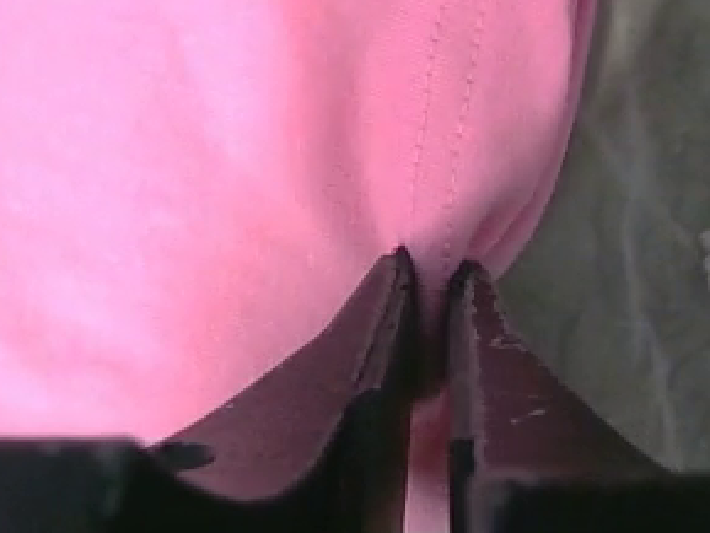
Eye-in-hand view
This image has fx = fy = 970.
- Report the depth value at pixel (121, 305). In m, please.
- 0.165 meters
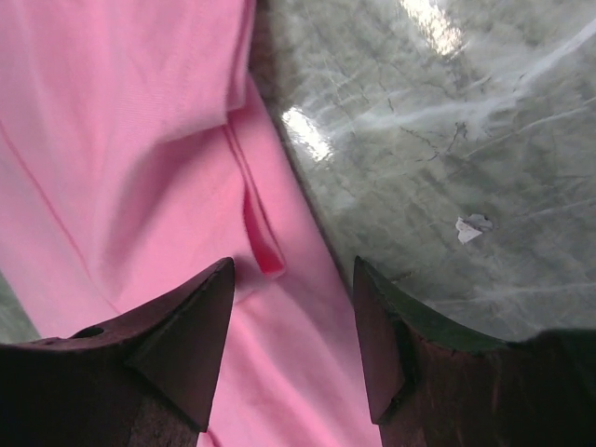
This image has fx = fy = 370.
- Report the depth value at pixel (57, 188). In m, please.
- 0.210 meters
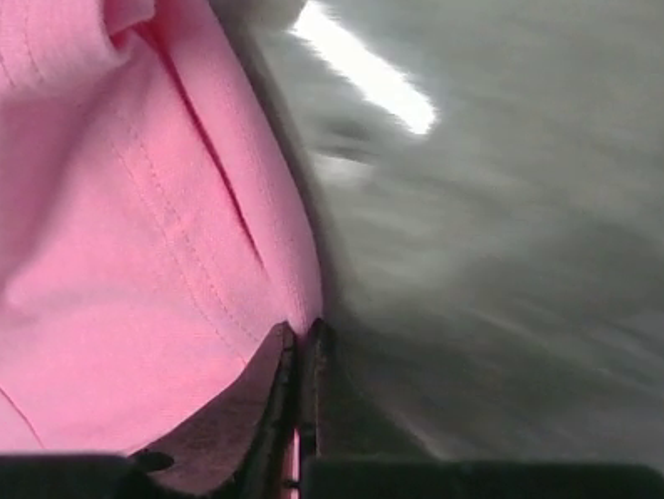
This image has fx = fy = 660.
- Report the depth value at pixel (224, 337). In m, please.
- 0.150 meters
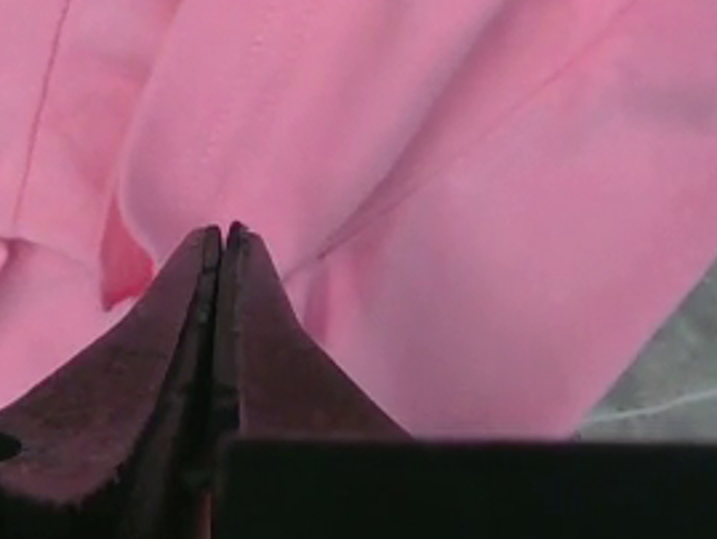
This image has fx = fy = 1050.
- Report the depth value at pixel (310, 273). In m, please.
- 0.209 meters
